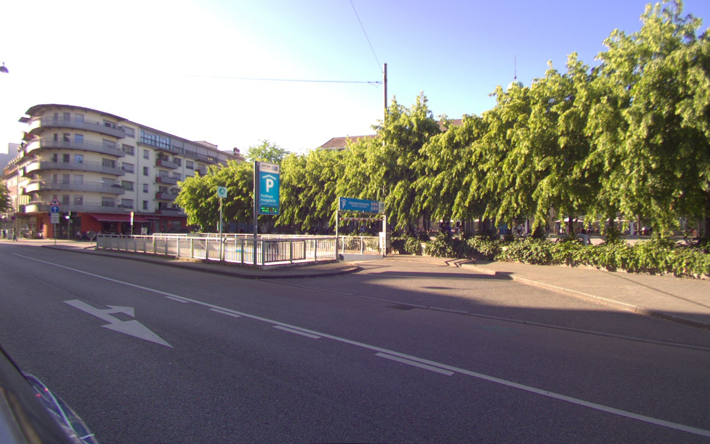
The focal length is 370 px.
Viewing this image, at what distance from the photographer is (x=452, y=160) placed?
17023 mm

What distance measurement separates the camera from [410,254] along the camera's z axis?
20508mm

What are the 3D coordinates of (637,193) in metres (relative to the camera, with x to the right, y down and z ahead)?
(8.53, -0.79, 10.93)

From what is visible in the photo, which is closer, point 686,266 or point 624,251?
point 686,266

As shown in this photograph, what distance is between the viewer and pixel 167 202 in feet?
219

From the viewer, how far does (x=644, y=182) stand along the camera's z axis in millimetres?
11085

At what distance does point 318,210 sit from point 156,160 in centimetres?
5042

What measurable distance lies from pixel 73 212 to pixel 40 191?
4.90 metres

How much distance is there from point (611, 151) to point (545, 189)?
2.75m

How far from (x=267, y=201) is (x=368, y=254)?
934 centimetres

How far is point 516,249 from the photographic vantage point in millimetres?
14909

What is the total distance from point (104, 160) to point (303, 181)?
42853 millimetres

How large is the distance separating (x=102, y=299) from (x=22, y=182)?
7840cm

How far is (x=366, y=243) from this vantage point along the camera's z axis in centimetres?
2390

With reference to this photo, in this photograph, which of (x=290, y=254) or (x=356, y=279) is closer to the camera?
(x=356, y=279)

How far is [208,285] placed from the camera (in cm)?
1042

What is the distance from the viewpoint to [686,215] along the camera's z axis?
35.9 feet

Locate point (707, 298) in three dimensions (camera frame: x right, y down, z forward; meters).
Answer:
(7.75, 1.62, 7.99)

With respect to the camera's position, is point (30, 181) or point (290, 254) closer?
point (290, 254)

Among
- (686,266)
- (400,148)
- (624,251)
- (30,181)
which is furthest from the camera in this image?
(30,181)

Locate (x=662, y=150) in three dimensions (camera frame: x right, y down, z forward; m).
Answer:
(8.72, -1.91, 10.29)

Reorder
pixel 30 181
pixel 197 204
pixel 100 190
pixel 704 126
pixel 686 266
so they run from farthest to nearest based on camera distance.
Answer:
pixel 30 181
pixel 100 190
pixel 197 204
pixel 686 266
pixel 704 126

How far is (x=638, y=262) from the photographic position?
1151 centimetres
